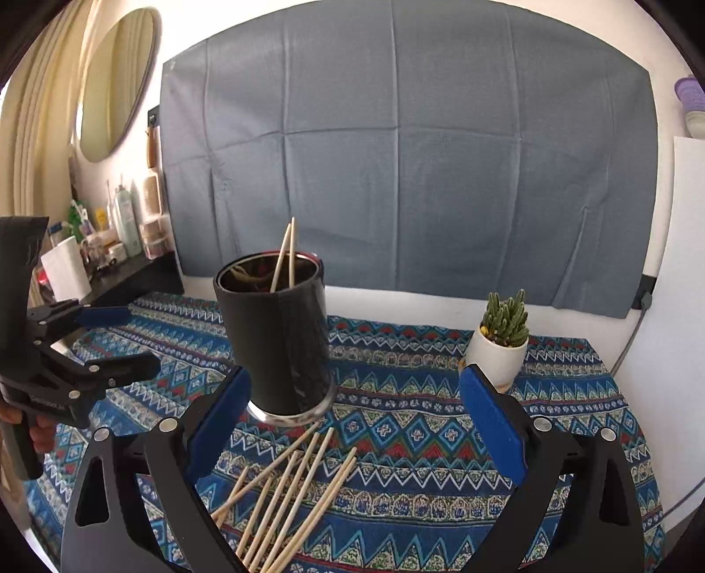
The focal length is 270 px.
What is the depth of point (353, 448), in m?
0.246
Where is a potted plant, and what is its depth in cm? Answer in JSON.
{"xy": [498, 343], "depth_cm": 28.8}
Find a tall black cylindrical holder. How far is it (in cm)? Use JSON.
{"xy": [277, 333], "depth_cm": 22.0}
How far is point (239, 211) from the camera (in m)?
0.524
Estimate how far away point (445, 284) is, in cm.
49.1
